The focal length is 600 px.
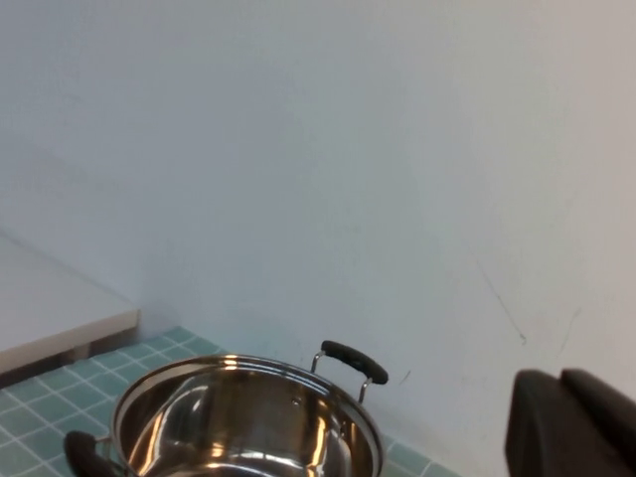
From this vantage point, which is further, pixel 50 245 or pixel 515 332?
pixel 50 245

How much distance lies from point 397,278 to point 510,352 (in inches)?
5.98

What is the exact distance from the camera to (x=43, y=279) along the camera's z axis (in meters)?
1.016

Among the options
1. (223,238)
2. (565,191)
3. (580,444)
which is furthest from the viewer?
(223,238)

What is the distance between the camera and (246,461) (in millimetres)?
628

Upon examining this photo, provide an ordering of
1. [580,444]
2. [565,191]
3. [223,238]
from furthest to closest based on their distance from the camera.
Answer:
[223,238] → [565,191] → [580,444]

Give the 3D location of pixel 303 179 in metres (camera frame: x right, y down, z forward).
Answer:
(-0.015, -0.093, 0.768)

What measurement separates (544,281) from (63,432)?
1.788 ft

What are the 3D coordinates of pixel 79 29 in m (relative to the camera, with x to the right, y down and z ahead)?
(-0.349, -0.330, 0.902)

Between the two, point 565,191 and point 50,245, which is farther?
point 50,245

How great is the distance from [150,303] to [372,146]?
471mm

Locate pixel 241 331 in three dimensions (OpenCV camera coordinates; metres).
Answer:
(-0.108, 0.117, 0.885)

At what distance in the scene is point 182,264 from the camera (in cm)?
91.4

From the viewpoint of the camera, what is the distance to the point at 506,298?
2.193 feet

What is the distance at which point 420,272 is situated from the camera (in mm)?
714

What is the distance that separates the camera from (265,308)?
0.851 meters

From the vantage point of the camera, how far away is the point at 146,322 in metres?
0.987

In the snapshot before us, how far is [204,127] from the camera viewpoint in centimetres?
83.0

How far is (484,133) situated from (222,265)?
1.368 ft

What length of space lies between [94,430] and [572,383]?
0.665 meters

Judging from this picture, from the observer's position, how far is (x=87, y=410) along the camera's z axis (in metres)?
0.710

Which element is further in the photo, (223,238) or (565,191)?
(223,238)

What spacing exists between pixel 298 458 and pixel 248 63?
0.481 meters
